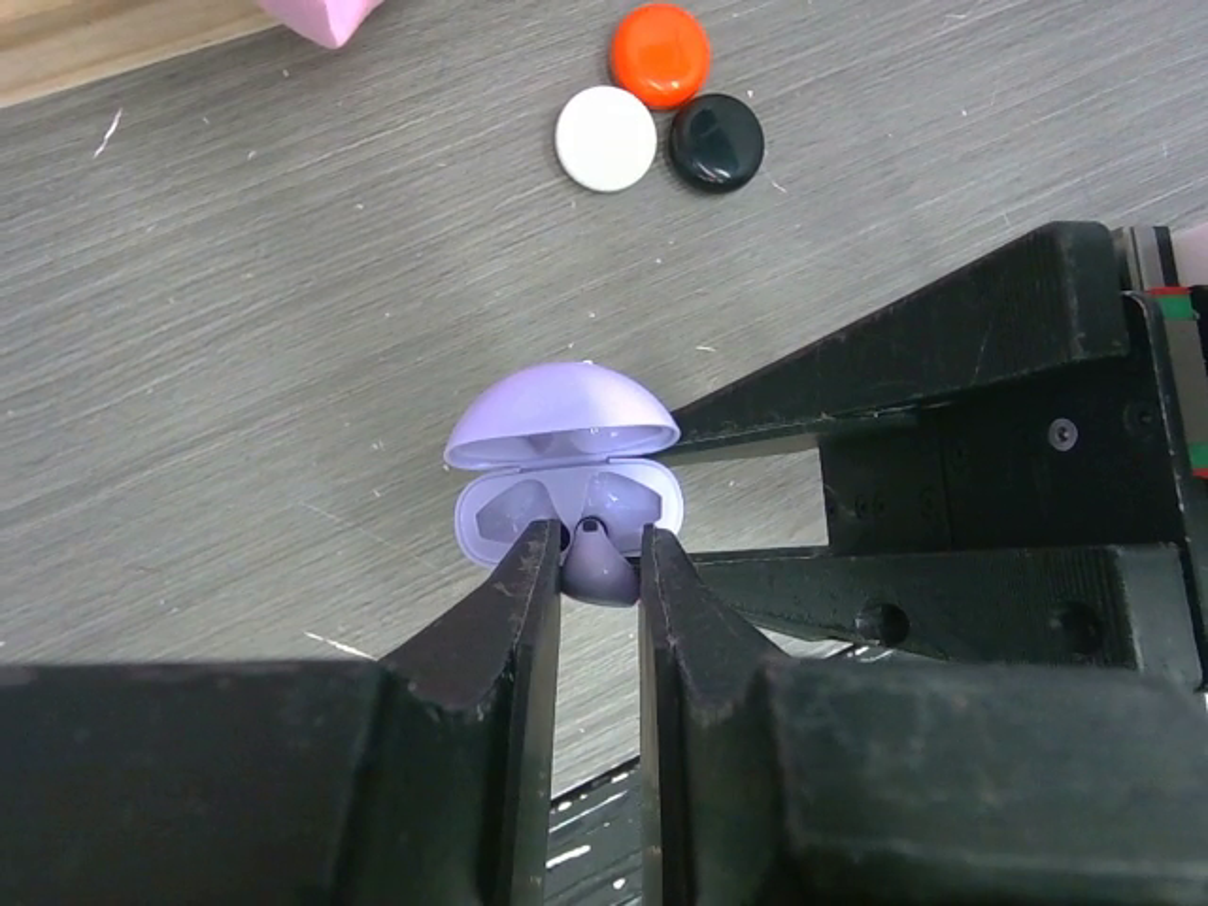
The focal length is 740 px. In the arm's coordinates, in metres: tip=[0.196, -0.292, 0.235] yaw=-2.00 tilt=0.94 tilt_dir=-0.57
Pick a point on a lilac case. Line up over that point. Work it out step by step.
Lilac case: at (559, 435)
Going straight down, the gripper lands at: (593, 539)
Error right in the image ≈ -0.007 m
Error up in the image ≈ 0.021 m
Image right, in the arm's axes = (cos(yaw), sin(yaw)) = (cos(-2.00), sin(-2.00)) = (-0.416, -0.909)
Image up, in the arm's axes = (-sin(yaw), cos(yaw)) = (0.909, -0.416)
Move = error right · image right + error up · image up = -0.007 · (-0.416, -0.909) + 0.021 · (0.909, -0.416) = (0.022, -0.002) m
Target = tip + move = (0.196, -0.292) + (0.022, -0.002) = (0.218, -0.294) m
Length of the move = √(0.022² + (-0.002)²) = 0.022 m
Lined up already (within 0.02 m)? 0.022 ≥ 0.02, so no
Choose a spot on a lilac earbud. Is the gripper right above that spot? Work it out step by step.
Lilac earbud: at (597, 576)
Going straight down, the gripper lands at: (593, 539)
Error right in the image ≈ -0.001 m
Error up in the image ≈ -0.006 m
Image right, in the arm's axes = (cos(yaw), sin(yaw)) = (cos(-2.00), sin(-2.00)) = (-0.416, -0.909)
Image up, in the arm's axes = (-sin(yaw), cos(yaw)) = (0.909, -0.416)
Move = error right · image right + error up · image up = -0.001 · (-0.416, -0.909) + (-0.006) · (0.909, -0.416) = (-0.005, 0.003) m
Target = tip + move = (0.196, -0.292) + (-0.005, 0.003) = (0.191, -0.289) m
Length of the move = √((-0.005)² + 0.003²) = 0.006 m
Lined up (within 0.02 m)? 0.006 < 0.02, so yes
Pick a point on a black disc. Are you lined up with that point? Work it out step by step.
Black disc: at (714, 146)
Going straight down, the gripper lands at: (593, 539)
Error right in the image ≈ 0.094 m
Error up in the image ≈ 0.179 m
Image right, in the arm's axes = (cos(yaw), sin(yaw)) = (cos(-2.00), sin(-2.00)) = (-0.416, -0.909)
Image up, in the arm's axes = (-sin(yaw), cos(yaw)) = (0.909, -0.416)
Move = error right · image right + error up · image up = 0.094 · (-0.416, -0.909) + 0.179 · (0.909, -0.416) = (0.124, -0.160) m
Target = tip + move = (0.196, -0.292) + (0.124, -0.160) = (0.320, -0.452) m
Length of the move = √(0.124² + (-0.160)²) = 0.202 m
Lined up (within 0.02 m)? 0.202 ≥ 0.02, so no
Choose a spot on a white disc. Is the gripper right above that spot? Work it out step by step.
White disc: at (606, 140)
Going straight down, the gripper lands at: (593, 539)
Error right in the image ≈ 0.040 m
Error up in the image ≈ 0.179 m
Image right, in the arm's axes = (cos(yaw), sin(yaw)) = (cos(-2.00), sin(-2.00)) = (-0.416, -0.909)
Image up, in the arm's axes = (-sin(yaw), cos(yaw)) = (0.909, -0.416)
Move = error right · image right + error up · image up = 0.040 · (-0.416, -0.909) + 0.179 · (0.909, -0.416) = (0.146, -0.111) m
Target = tip + move = (0.196, -0.292) + (0.146, -0.111) = (0.342, -0.403) m
Length of the move = √(0.146² + (-0.111)²) = 0.183 m
Lined up (within 0.02 m)? 0.183 ≥ 0.02, so no
